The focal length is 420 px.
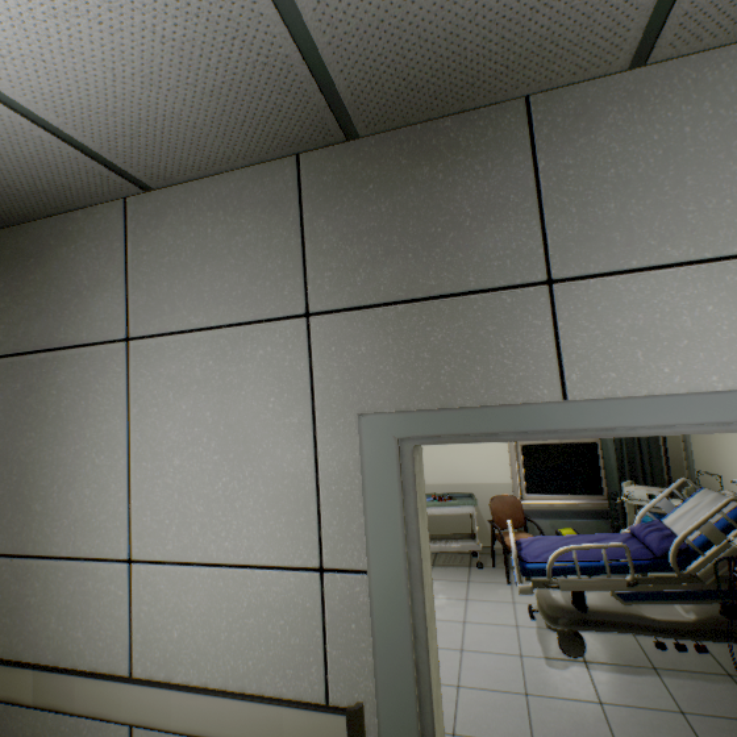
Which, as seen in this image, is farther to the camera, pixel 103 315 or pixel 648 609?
pixel 648 609

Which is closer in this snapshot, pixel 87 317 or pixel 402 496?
pixel 402 496

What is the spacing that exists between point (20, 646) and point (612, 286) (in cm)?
302

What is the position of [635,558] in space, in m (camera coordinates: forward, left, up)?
(3.50, -2.18, -1.56)

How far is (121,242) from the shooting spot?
6.58 feet

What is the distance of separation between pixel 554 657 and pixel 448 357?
3.50 metres

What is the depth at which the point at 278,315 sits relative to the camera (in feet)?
5.75

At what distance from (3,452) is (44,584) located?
0.70 metres

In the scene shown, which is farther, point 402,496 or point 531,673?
point 531,673

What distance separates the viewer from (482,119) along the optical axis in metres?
1.58

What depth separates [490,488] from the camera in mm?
6213

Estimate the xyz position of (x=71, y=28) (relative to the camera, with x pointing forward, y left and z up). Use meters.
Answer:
(1.12, 0.81, 0.93)

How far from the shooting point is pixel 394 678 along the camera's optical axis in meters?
1.49

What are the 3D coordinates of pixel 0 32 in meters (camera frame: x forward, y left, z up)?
(1.12, 1.00, 0.91)

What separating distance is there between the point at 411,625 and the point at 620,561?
9.21ft

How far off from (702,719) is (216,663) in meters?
3.28

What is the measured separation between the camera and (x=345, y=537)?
1.61 metres

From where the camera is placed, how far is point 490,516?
243 inches

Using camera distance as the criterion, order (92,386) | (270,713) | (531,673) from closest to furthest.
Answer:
(270,713), (92,386), (531,673)

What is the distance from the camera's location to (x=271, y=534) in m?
1.69

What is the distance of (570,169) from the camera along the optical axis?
1488 millimetres

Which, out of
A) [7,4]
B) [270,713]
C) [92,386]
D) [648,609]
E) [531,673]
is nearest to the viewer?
[7,4]

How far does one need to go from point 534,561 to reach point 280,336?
10.7 ft
